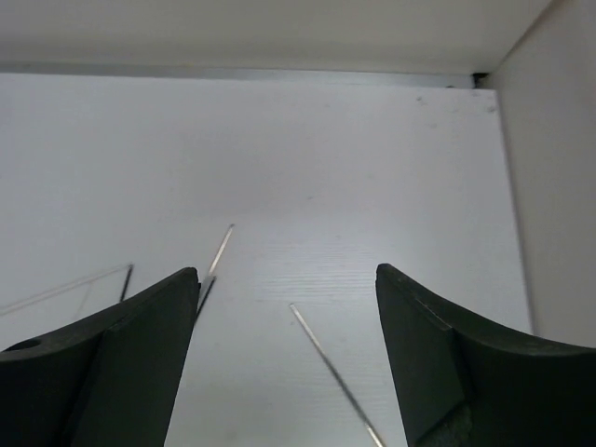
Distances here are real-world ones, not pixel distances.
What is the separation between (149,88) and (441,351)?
1.720 ft

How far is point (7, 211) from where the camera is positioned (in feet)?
1.454

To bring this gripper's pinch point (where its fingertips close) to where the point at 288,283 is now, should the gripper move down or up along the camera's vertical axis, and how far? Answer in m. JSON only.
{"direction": "down", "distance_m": 0.048}

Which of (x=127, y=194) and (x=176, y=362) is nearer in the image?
(x=176, y=362)

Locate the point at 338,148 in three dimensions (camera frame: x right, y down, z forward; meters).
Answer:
(0.051, -0.102, 0.485)

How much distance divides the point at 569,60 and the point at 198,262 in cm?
47.4

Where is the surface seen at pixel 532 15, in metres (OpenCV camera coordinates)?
(0.282, -0.256, 0.441)

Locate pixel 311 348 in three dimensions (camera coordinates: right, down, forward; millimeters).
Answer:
(13, 139, 416)

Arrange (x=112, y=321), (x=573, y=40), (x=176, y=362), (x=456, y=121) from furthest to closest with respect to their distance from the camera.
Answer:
(x=456, y=121) → (x=573, y=40) → (x=176, y=362) → (x=112, y=321)

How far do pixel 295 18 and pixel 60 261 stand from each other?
40.7 cm

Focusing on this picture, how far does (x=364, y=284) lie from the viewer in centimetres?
43.8

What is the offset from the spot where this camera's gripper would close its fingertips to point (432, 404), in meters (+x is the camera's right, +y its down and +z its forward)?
(0.037, 0.024, -0.062)

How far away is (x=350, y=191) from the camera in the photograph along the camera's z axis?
0.470 metres

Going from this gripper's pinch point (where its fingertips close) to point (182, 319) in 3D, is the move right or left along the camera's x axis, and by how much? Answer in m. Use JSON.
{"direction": "left", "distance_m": 0.036}

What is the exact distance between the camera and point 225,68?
0.520m

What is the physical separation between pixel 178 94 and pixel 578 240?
511 mm

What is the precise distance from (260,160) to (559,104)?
1.166 feet

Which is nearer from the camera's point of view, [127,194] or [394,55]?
[127,194]

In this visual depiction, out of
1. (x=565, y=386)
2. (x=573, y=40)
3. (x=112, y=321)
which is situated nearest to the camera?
(x=565, y=386)

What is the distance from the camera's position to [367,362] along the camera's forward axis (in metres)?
0.414

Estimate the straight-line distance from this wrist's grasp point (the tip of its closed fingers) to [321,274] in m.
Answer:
0.294

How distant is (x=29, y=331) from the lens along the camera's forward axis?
40.8cm

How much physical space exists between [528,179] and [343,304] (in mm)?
284

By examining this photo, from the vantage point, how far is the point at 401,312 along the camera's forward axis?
4.41 inches

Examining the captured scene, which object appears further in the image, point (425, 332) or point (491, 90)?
point (491, 90)

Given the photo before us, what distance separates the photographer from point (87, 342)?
7.5 cm

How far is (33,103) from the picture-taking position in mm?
484
